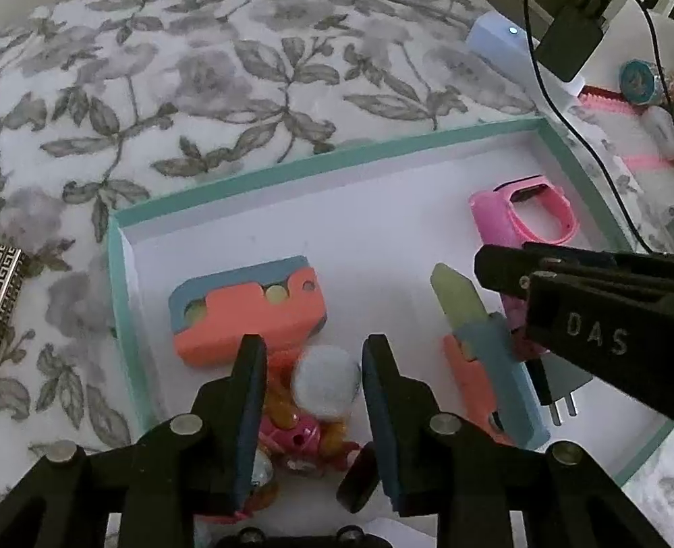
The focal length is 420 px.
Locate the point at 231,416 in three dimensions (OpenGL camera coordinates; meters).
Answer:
(-0.023, -0.032, -0.085)

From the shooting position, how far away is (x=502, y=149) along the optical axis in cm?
27.5

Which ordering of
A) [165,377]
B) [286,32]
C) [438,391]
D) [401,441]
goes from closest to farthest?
[401,441]
[165,377]
[438,391]
[286,32]

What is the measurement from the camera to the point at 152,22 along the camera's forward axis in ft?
0.922

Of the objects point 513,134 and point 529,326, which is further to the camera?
point 513,134

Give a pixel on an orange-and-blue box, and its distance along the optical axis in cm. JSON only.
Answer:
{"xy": [249, 311], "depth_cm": 17.9}

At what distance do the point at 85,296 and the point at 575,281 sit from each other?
8.49 inches

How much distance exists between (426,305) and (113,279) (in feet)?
0.514

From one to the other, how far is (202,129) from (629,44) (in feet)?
1.505

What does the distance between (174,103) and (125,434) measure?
0.207 metres

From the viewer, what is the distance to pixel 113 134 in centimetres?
22.8

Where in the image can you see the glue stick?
[328,382]

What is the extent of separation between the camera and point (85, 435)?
16.3 cm

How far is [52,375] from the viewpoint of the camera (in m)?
0.171

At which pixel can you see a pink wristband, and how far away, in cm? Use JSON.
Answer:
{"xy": [525, 213], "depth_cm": 25.6}

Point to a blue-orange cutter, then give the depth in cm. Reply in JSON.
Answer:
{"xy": [488, 372], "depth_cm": 17.2}

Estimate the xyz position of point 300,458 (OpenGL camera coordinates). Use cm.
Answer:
(-1.4, -7.4, -15.3)

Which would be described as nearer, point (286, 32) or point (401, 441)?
point (401, 441)

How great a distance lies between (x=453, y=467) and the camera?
71mm

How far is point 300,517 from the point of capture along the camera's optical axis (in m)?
0.167

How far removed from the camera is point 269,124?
0.253 metres
